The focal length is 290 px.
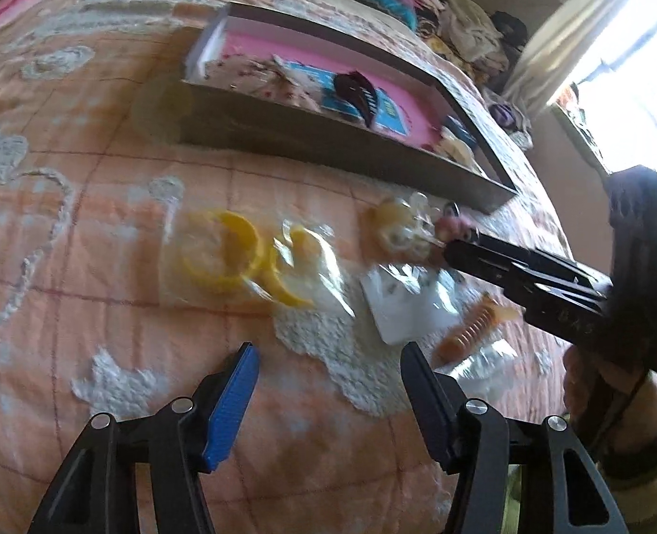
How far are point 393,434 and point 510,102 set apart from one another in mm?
1948

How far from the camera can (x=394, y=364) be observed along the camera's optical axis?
0.479 feet

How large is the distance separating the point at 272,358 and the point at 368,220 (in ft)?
0.334

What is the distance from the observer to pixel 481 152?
28.7 centimetres

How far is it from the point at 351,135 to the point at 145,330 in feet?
0.487

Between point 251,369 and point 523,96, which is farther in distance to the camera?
point 523,96

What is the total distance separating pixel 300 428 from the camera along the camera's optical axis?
0.111 m

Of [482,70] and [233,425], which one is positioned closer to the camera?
[233,425]

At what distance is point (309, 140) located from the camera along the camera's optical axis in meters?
0.163

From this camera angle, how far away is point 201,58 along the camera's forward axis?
156 millimetres

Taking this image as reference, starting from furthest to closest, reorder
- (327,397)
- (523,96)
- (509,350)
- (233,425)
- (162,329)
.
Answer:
1. (523,96)
2. (509,350)
3. (327,397)
4. (162,329)
5. (233,425)

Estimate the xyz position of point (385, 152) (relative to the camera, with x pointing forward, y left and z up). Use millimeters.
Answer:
(179, -37, 75)

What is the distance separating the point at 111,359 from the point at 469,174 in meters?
0.255

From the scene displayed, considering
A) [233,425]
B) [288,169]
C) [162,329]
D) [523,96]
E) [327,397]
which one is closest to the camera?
[233,425]

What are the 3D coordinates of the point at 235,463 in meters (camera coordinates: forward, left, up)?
(0.093, 0.037, -0.077)

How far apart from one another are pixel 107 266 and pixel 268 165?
104 mm

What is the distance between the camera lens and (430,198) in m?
0.227

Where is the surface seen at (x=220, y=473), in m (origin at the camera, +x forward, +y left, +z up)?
(0.089, 0.043, -0.081)

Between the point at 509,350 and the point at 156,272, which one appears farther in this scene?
the point at 509,350

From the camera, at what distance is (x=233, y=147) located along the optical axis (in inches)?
6.14

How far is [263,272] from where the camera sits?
121 mm

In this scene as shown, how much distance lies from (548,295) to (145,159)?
8.41 inches

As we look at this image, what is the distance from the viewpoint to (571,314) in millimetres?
102
